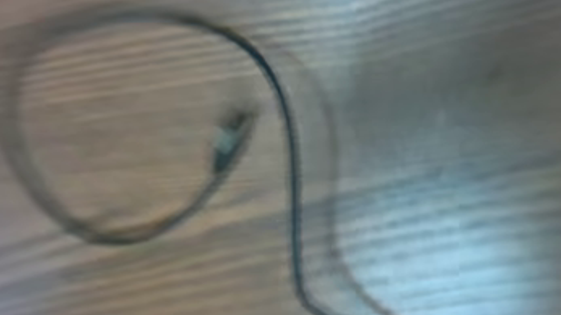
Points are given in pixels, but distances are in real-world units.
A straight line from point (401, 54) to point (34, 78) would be 16.9 cm long.
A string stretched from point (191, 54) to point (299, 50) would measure 4.8 cm.
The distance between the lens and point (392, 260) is 24.1 cm.
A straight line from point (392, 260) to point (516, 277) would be 5.8 cm long.
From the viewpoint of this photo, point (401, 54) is 20.6 cm away.
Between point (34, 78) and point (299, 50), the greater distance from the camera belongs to point (34, 78).
